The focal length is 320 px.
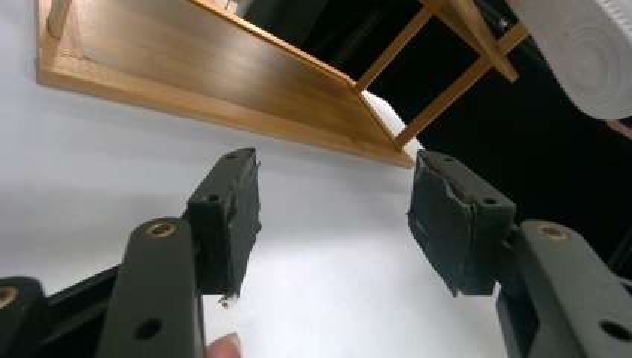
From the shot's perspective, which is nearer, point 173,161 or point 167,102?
point 173,161

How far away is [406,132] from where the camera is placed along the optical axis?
0.52 metres

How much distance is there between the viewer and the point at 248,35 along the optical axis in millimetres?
422

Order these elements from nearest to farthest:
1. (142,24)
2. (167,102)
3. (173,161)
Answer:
1. (173,161)
2. (167,102)
3. (142,24)

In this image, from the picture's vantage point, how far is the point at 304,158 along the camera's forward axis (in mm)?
315

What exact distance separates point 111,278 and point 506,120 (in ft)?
4.30

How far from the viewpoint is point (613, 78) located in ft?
0.77

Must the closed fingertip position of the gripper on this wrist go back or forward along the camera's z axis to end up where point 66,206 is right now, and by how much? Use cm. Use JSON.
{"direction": "forward", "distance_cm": 3.7}

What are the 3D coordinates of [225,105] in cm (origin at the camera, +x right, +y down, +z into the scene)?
(-7.5, -6.2, 26.9)

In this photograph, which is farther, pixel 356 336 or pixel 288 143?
pixel 288 143

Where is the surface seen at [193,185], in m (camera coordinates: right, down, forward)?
(-0.077, 0.004, 0.201)

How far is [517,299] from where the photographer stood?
0.239 ft

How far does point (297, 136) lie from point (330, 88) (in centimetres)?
21.2

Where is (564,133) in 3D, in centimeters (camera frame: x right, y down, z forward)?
(80.3, -14.8, 103.9)

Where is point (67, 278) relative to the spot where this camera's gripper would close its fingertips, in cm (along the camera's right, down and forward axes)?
(-10.4, 4.4, 2.0)

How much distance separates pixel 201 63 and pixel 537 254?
0.30 m

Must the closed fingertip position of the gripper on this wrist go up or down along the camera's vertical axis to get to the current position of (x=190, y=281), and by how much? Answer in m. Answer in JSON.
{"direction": "down", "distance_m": 0.023}

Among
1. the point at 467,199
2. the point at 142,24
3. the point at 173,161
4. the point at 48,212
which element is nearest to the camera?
the point at 467,199

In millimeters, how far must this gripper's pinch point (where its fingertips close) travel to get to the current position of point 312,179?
191

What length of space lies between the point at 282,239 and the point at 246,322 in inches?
2.65

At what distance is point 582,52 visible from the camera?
0.25 metres

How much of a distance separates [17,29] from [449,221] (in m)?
0.26

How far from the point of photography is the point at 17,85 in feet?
0.55

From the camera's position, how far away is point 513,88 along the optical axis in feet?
3.72

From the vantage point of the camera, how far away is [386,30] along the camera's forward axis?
165.0cm

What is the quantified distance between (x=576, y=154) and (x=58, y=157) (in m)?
1.28
